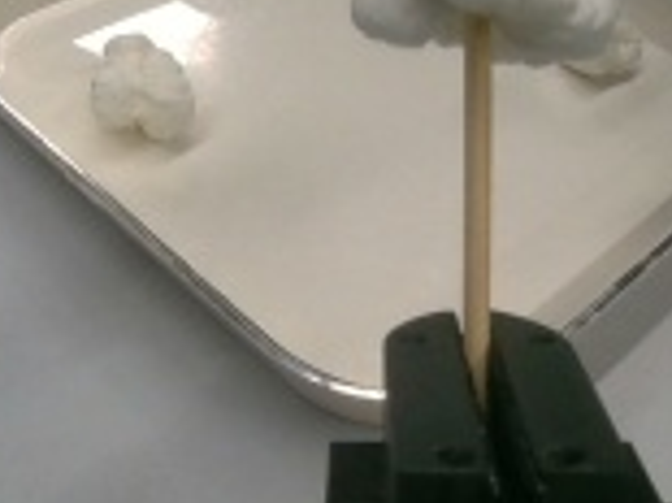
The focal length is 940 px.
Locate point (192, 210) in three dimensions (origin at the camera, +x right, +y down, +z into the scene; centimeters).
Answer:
(-2.7, -0.8, 18.1)

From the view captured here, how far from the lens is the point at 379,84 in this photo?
21.3 cm

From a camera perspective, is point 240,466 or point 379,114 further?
point 379,114

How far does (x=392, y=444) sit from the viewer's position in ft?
0.257

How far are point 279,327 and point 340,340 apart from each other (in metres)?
0.011

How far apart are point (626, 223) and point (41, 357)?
0.116 meters

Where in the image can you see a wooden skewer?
[479,97]

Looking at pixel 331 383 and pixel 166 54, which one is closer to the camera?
pixel 331 383

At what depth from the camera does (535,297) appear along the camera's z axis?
0.174 meters

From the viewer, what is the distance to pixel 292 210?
7.24 inches

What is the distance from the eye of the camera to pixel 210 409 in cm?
15.3

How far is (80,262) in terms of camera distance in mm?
172

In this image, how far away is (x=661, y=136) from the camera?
21.0 cm

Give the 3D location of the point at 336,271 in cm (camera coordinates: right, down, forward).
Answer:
(0.0, 0.4, 17.4)

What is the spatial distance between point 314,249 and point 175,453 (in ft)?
0.161

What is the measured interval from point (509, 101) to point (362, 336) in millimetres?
76

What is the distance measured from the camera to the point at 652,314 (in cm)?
17.6

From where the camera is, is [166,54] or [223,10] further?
[223,10]
